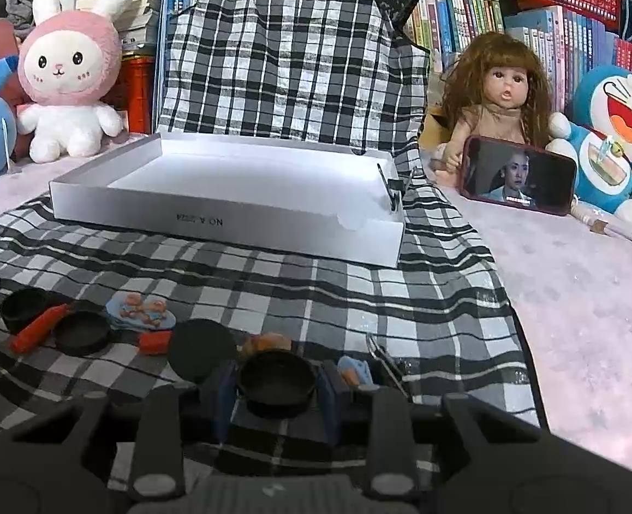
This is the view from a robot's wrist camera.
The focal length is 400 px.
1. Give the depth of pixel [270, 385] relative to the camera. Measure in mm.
157
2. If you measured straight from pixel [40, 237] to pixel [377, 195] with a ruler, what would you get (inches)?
12.9
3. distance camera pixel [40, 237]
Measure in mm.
290
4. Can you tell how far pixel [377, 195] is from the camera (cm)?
42.1
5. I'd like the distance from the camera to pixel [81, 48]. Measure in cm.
45.1
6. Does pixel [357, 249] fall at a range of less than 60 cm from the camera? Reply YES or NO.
YES
